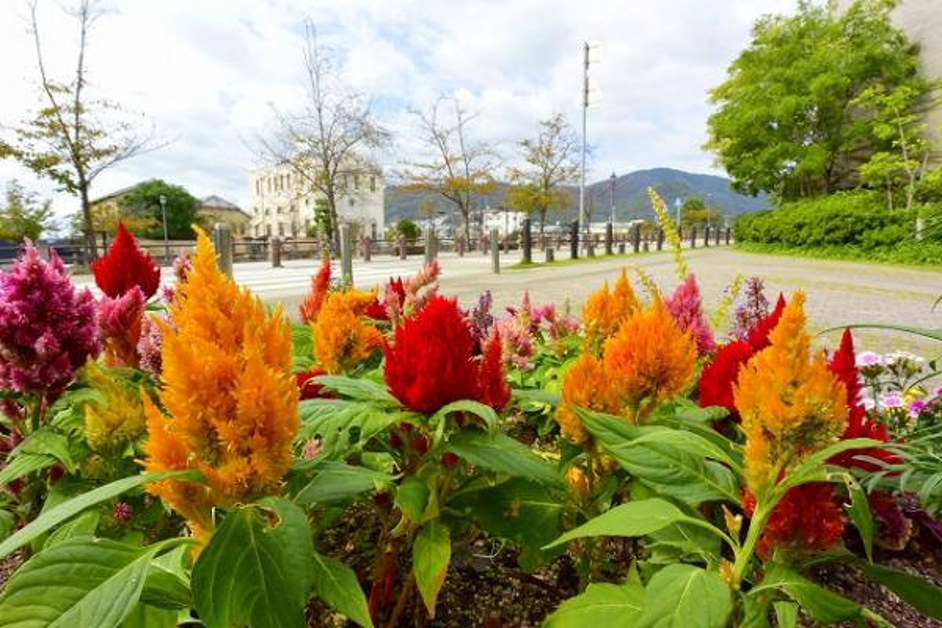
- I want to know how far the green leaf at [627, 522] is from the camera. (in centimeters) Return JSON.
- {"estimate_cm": 35.9}
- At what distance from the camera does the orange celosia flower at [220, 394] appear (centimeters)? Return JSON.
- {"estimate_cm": 35.3}
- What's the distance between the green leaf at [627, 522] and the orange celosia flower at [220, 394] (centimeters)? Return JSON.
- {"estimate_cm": 23.5}
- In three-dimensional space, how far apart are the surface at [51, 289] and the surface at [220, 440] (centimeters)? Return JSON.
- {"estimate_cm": 15.1}
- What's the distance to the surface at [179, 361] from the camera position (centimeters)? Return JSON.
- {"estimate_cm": 35.1}
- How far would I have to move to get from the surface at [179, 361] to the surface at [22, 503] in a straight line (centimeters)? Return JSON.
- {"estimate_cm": 16.3}
